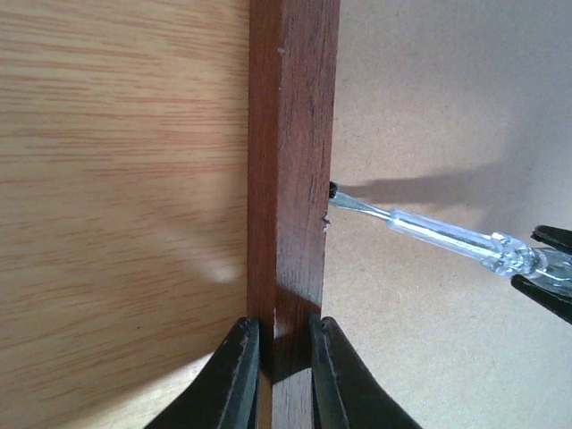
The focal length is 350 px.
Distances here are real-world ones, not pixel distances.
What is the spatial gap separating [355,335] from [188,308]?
0.06m

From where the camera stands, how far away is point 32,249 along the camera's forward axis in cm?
6.9

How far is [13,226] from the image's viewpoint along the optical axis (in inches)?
2.63

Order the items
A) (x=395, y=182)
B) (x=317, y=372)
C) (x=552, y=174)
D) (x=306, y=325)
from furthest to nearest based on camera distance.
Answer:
(x=552, y=174), (x=395, y=182), (x=306, y=325), (x=317, y=372)

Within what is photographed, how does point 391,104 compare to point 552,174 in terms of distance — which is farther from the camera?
point 552,174

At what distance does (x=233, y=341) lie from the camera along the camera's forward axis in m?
0.07

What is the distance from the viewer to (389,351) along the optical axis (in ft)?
0.42

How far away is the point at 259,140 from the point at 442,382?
0.448 feet

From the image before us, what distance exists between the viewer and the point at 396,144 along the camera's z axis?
4.25 inches

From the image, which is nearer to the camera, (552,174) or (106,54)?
(106,54)

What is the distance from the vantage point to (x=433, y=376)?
0.480ft

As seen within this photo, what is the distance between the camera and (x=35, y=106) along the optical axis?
65mm

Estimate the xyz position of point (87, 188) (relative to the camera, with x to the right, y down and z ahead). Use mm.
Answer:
(-41, -5, 72)

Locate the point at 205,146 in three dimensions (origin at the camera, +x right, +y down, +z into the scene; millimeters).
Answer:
(-18, -16, 83)

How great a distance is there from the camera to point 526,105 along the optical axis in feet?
0.46

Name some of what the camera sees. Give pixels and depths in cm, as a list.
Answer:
- worktop [116, 179]: 7.5 cm

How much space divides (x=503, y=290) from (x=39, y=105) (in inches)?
7.30

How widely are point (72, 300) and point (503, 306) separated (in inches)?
6.97
